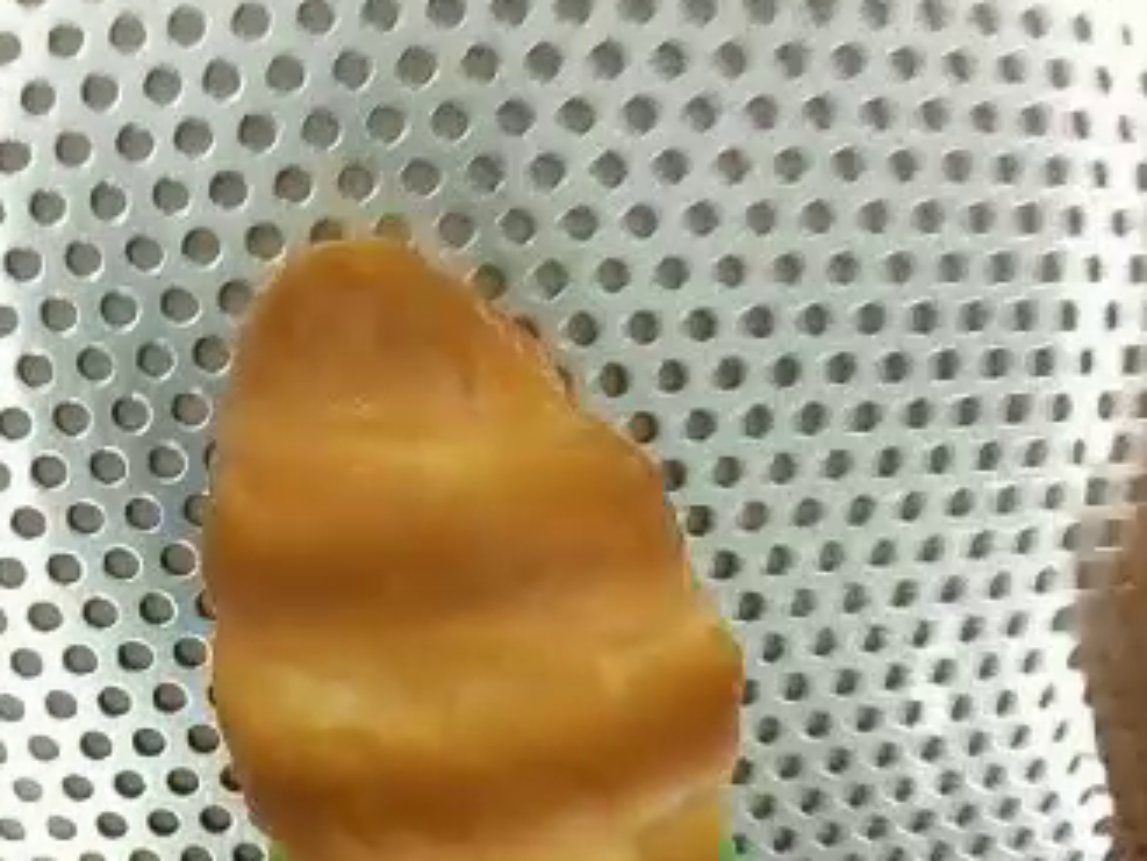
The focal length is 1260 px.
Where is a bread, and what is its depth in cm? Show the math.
Position in the image: (475, 660)
Edges: (262, 822), (742, 686)
Size in pixels = sqrt((742 - 262)^2 + (822 - 686)^2) = 499 px
Physical size: about 4.8 cm
Distance from the camera = focal length * physical size / size in pixels = 1260 * 4.8 / 499 = 12.1 cm
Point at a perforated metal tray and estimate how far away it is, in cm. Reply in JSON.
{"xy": [901, 113], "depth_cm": 15.9}
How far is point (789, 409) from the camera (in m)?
0.172
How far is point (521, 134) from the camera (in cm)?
15.6
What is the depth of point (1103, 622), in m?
0.191
